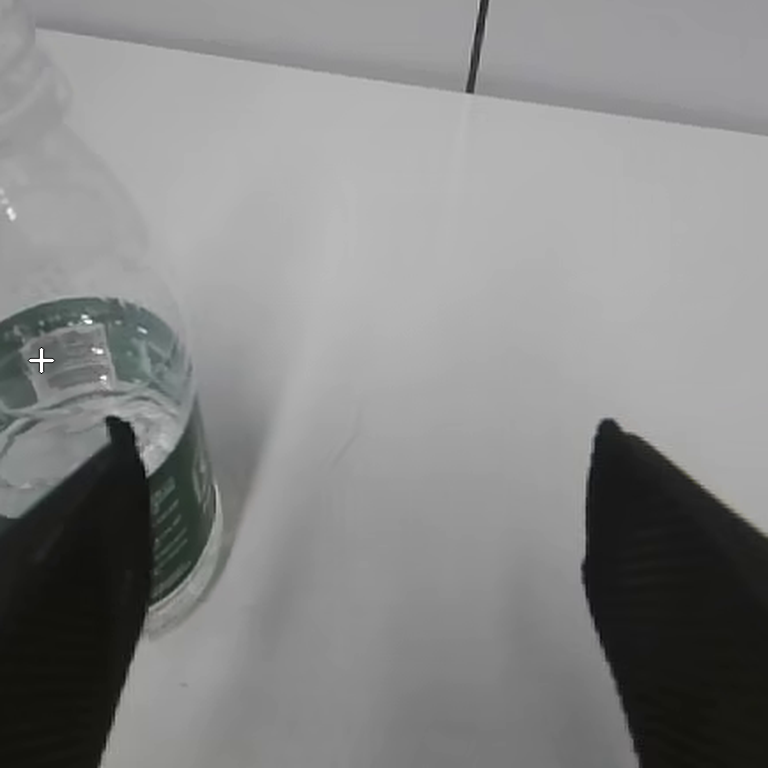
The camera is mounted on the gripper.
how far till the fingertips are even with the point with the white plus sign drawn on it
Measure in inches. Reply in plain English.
Estimated 2.5 inches.
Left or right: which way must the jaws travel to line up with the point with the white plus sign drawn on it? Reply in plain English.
Going by the photo, left.
